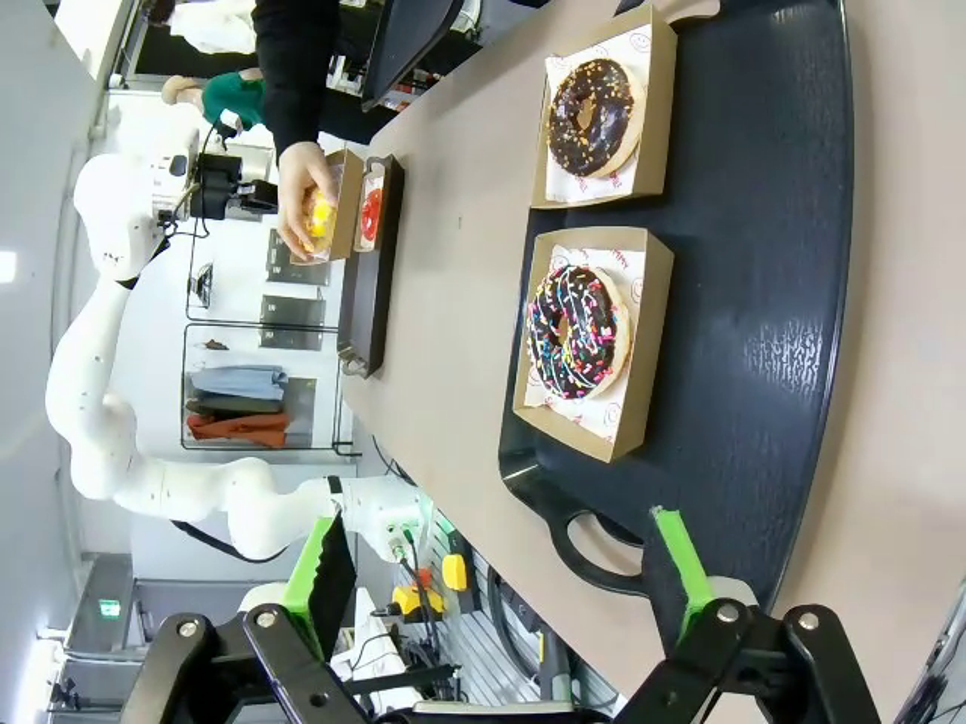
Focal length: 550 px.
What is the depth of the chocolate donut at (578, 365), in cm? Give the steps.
Real size ≈ 8.8 cm
Opposite edges: (578, 266), (578, 397)
Size in pixels = 397 - 266 = 131 px
Distance from the camera = focal length * real size / size in pixels = 550 * 8.8 / 131 = 36.9 cm
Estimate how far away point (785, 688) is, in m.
0.081
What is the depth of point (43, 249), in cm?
276.3
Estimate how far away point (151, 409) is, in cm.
392.8
